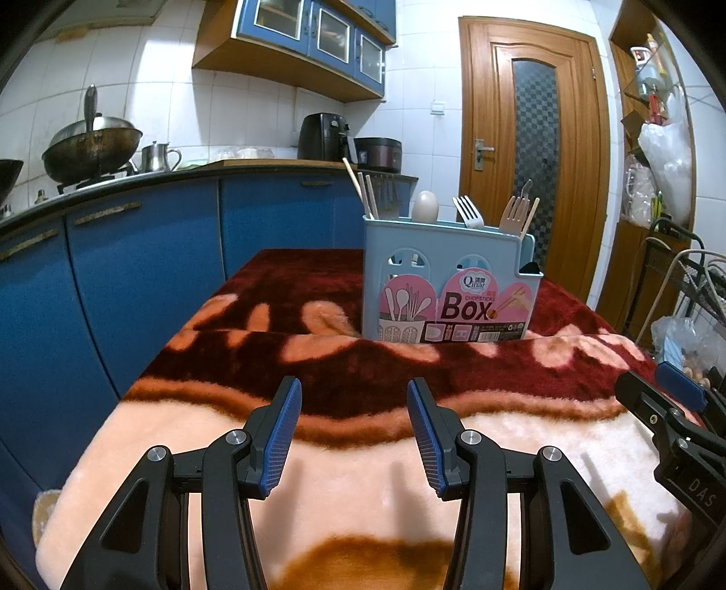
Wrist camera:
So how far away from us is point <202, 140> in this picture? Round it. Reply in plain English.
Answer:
It's about 87 cm away.
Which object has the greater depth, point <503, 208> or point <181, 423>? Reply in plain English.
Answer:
Point <503, 208> lies farther out.
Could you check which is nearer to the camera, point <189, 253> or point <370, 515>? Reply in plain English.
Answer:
Point <370, 515>, it seems.
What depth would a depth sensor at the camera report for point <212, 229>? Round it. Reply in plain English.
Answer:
59 cm or so.
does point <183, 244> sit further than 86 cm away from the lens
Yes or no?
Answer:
no
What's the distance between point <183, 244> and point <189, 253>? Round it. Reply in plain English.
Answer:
My estimate is 3 cm.
